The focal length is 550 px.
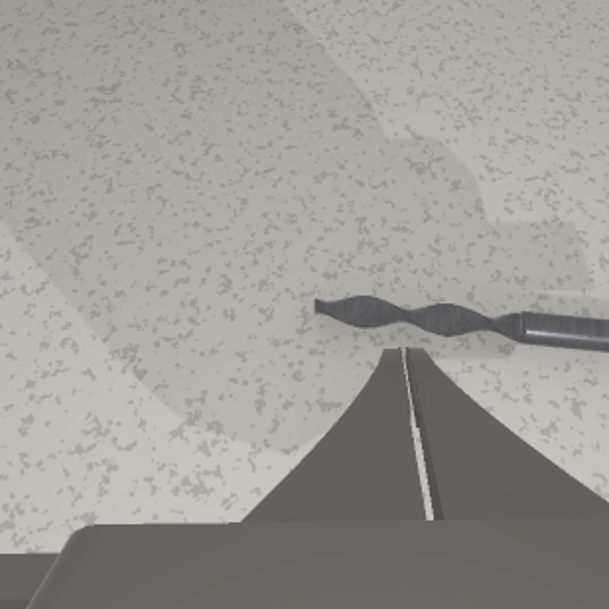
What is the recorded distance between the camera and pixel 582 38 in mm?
192

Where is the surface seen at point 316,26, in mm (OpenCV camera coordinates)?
(4, -110, 204)

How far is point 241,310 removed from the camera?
15.4 centimetres

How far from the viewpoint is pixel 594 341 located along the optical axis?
0.441 ft

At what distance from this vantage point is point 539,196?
0.163 metres

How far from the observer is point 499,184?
166 mm

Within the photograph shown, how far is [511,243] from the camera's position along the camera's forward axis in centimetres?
15.6

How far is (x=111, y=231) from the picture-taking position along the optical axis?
169 millimetres

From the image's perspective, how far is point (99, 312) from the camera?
0.516ft

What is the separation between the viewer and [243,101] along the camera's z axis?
0.619 feet

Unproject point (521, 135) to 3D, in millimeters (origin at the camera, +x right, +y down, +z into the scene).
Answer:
(73, -57, 174)

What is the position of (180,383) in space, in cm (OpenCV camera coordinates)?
(-3.1, 1.9, 14.7)
